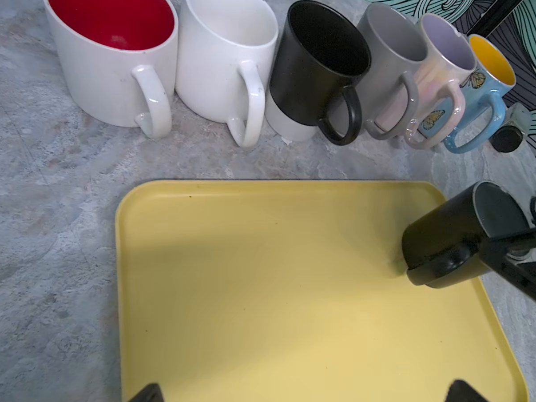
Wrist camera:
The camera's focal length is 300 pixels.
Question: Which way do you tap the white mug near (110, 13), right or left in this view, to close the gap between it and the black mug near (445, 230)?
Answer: right

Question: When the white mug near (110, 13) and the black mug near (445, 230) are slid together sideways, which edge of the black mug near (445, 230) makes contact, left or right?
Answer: left

